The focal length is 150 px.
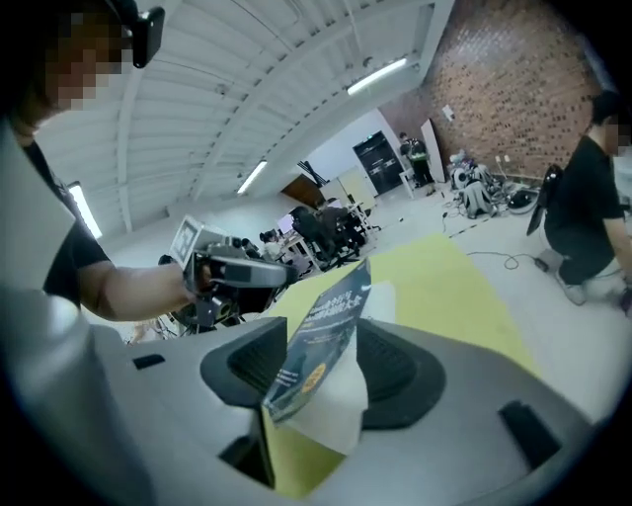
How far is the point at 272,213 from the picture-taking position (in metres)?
4.69

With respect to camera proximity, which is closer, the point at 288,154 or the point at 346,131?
the point at 288,154

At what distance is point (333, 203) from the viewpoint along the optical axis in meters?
2.47

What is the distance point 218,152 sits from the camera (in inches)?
78.63

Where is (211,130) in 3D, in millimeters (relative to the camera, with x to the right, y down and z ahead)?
(-1616, -1819, 1644)

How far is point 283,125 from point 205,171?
183.3 cm

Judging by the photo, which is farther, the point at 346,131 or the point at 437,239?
the point at 346,131

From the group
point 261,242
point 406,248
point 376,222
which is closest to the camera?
point 406,248

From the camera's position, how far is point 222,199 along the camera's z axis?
351.5 centimetres

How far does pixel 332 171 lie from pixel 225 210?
481.6cm

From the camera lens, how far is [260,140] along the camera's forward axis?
8.699 feet

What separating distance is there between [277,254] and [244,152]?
2.38m

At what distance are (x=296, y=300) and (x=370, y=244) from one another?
2.25 meters

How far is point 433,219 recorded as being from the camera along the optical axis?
1921 mm

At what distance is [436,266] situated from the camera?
25.3cm

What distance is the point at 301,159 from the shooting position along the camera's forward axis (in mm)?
3911

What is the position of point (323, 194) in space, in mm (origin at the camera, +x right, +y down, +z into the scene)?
(253, -2236, 5837)

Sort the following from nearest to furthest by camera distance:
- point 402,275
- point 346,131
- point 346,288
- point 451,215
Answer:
point 346,288 → point 402,275 → point 451,215 → point 346,131

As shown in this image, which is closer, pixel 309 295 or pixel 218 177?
pixel 309 295

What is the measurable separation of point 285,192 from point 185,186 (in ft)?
11.17

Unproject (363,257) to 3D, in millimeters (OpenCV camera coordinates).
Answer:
(709, 123, 2206)

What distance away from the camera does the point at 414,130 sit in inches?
154.57

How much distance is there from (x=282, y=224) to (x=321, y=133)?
2468mm
